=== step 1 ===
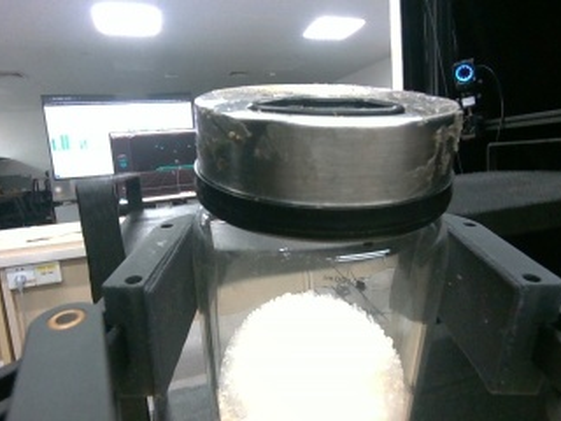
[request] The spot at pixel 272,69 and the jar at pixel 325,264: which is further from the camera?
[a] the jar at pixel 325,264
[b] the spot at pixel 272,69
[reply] b
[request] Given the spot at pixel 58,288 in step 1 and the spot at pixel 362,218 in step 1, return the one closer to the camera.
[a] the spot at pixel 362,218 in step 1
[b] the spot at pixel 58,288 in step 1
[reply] a
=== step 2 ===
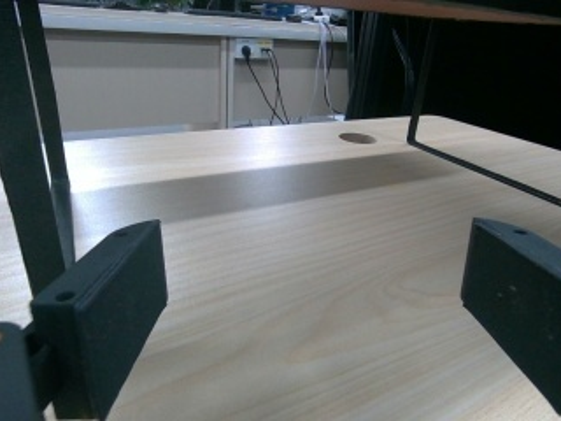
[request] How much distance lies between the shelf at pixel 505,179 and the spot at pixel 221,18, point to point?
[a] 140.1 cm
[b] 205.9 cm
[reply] a
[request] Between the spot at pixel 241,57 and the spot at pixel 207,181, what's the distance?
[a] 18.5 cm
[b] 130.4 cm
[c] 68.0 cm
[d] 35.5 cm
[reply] b
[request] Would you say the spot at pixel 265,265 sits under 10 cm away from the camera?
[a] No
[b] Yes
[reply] a
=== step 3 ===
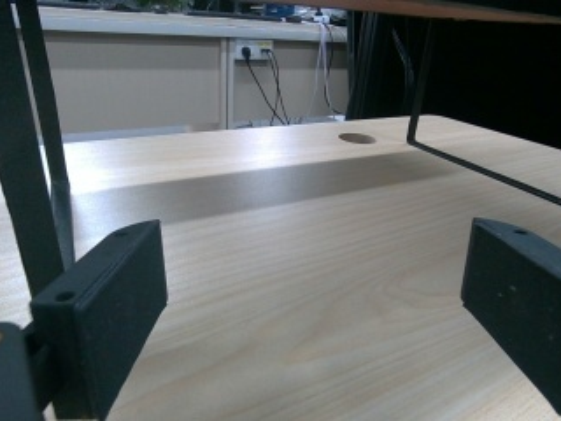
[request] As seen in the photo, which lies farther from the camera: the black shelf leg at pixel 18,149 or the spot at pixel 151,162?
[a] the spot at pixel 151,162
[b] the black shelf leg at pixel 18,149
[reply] a
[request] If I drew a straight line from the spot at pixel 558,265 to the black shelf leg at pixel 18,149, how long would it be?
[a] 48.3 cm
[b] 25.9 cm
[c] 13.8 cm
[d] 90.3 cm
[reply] c
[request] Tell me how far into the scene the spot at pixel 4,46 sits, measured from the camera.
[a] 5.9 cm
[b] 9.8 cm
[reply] b
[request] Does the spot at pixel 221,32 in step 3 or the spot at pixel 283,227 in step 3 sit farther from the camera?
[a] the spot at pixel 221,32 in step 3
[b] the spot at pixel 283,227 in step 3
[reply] a
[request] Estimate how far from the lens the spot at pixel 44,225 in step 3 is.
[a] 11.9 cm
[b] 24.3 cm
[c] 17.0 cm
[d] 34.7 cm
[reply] a
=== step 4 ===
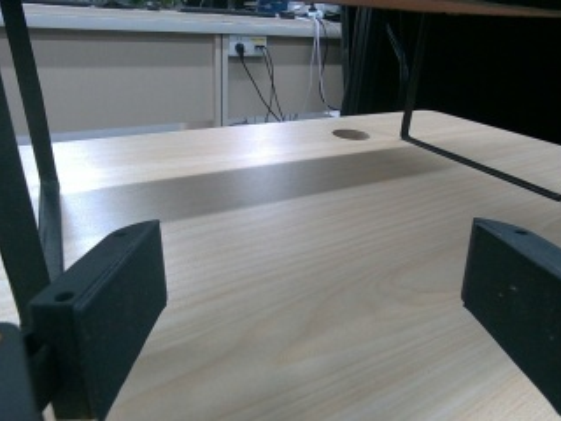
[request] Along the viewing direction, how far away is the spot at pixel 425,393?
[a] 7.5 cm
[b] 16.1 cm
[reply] b
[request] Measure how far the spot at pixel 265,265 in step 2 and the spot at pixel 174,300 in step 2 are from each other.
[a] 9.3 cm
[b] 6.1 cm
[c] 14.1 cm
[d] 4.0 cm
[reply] b
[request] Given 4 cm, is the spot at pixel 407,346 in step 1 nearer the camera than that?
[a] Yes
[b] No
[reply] b
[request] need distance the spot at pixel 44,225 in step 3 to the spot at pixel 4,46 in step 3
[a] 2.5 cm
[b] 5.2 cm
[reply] b
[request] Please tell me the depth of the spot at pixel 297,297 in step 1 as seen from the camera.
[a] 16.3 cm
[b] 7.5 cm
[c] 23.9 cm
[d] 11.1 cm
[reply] b
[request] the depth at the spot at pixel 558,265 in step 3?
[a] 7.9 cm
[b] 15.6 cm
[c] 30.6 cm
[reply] a
